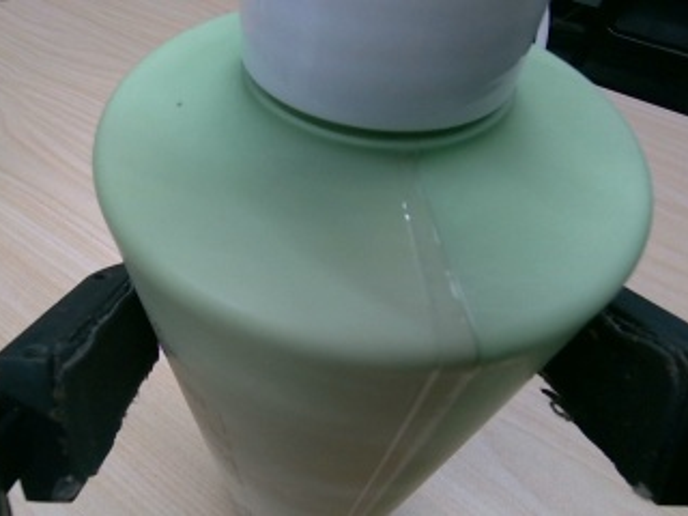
1. How far is the surface at (x=504, y=145) from me, looking through this camera?
approx. 6.5cm
2. Camera-to-surface at (x=16, y=439) range?
approx. 5.8cm
3. From the camera's point of view, is the surface at (x=353, y=381) more than 10cm away? (Y/N)
N
4. Work out how far the surface at (x=654, y=482) is from the camera's viewpoint.
approx. 7.1cm
5. What is the distance between the camera and the surface at (x=9, y=190)?
approx. 29.1cm
6. In this picture, how far from the camera is the surface at (x=9, y=181)?
approx. 29.6cm
